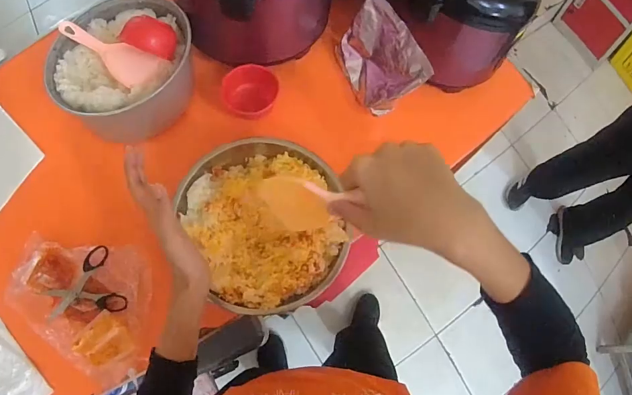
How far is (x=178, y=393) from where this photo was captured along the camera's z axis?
38.1cm

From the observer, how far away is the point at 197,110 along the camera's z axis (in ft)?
2.10

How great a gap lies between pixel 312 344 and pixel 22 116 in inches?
44.15

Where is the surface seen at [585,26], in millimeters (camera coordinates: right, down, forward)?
(1665, -963, 1903)

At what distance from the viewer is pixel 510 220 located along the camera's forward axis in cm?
166.1

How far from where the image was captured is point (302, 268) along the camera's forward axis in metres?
0.50

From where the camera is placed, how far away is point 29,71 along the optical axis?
2.101 feet

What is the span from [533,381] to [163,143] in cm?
59.7

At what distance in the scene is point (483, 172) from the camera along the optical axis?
64.68 inches

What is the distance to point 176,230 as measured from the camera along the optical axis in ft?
1.19

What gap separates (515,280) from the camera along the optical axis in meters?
0.29

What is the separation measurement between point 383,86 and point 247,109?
0.721 ft

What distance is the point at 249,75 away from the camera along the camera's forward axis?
2.018 ft

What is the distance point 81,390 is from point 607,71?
296.5 centimetres

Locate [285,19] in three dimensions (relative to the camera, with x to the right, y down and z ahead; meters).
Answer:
(-0.040, -0.269, 0.582)

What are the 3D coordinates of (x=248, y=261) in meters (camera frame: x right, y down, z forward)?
(-0.086, 0.083, 0.523)
